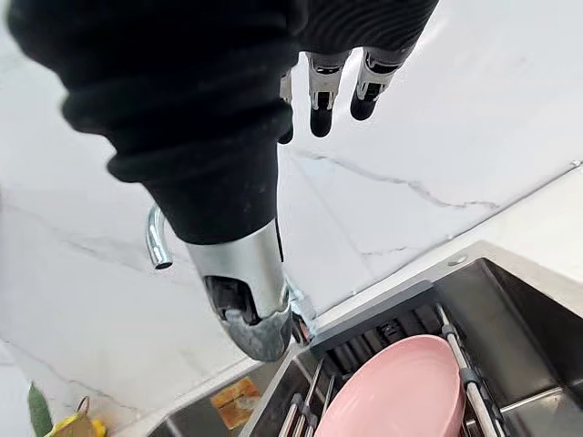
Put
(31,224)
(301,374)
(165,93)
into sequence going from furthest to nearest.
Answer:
(31,224) > (301,374) > (165,93)

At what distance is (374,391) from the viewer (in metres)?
0.310

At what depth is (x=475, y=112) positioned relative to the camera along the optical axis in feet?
1.581

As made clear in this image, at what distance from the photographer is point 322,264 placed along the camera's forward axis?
568 millimetres

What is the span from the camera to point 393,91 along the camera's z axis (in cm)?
51.3

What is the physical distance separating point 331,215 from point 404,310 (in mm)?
250

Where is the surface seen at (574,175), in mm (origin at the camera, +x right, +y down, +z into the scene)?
(470, -89, 435)

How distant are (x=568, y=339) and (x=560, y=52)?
50.1 cm

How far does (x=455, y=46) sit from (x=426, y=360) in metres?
0.525

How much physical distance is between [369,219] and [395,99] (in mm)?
231

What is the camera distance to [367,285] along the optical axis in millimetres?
543

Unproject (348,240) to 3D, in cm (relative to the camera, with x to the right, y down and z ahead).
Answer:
(12.9, 2.2, 55.2)

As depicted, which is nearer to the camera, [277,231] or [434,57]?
[277,231]

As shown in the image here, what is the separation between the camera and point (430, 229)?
50.8cm

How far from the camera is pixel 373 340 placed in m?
0.378

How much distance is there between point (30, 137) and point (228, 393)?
26.44 inches

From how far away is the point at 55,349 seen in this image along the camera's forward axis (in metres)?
0.722

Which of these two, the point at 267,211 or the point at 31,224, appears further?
the point at 31,224

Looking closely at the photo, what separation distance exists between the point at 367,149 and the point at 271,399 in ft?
1.501

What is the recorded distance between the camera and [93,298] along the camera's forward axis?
0.664 m

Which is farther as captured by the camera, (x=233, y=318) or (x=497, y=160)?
(x=497, y=160)

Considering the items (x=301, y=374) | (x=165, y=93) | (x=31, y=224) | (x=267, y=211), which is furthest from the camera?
(x=31, y=224)

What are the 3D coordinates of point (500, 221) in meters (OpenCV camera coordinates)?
(0.366, -0.014, 0.464)
